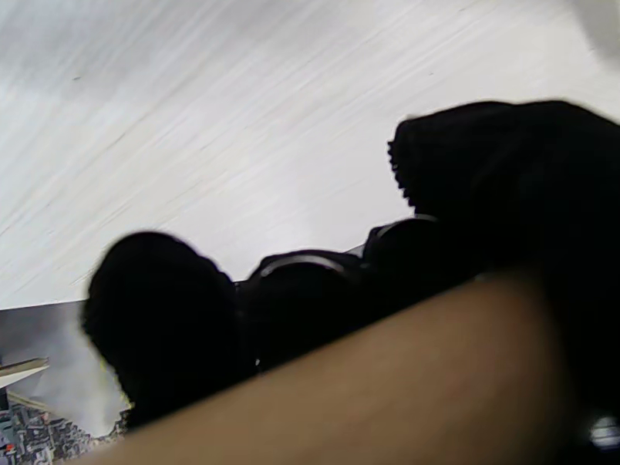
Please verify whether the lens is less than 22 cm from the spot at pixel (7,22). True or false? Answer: True
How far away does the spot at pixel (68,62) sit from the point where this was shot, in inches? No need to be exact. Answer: It's 5 in away.
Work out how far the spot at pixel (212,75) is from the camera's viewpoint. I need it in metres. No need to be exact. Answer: Roughly 0.16 m from the viewpoint.
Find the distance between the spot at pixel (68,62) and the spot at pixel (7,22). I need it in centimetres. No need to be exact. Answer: Looks like 2 cm.
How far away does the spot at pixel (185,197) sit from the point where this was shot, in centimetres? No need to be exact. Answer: 28 cm.
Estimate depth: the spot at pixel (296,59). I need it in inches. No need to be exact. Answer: I'd estimate 7 in.
